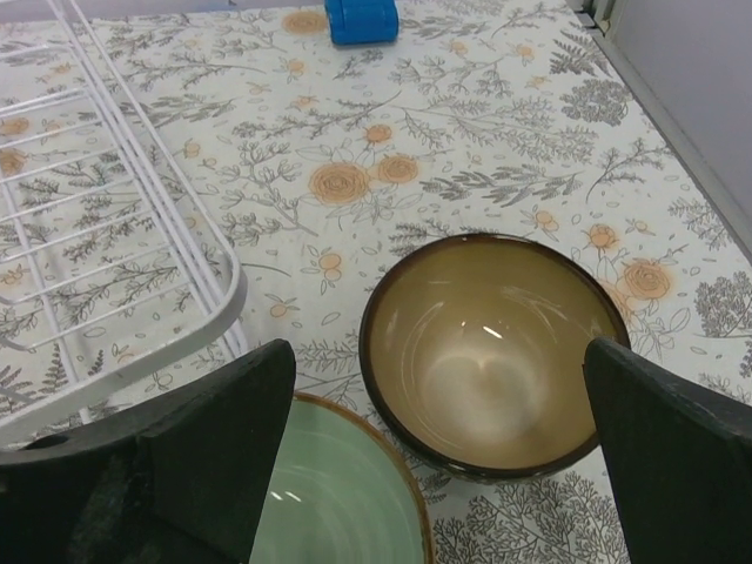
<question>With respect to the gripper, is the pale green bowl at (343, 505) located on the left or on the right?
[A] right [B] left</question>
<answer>[B]</answer>
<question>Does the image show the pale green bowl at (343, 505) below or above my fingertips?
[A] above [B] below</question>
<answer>[B]</answer>
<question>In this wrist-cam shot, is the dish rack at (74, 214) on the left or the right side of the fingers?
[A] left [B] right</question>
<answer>[A]</answer>
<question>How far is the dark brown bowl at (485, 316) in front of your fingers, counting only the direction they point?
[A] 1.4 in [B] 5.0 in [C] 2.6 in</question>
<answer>[C]</answer>
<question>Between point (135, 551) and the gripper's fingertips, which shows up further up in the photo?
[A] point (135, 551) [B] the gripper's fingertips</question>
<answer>[B]</answer>
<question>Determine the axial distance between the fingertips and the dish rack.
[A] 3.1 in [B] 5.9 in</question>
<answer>[B]</answer>
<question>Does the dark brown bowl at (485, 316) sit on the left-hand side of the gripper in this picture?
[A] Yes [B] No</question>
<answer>[B]</answer>
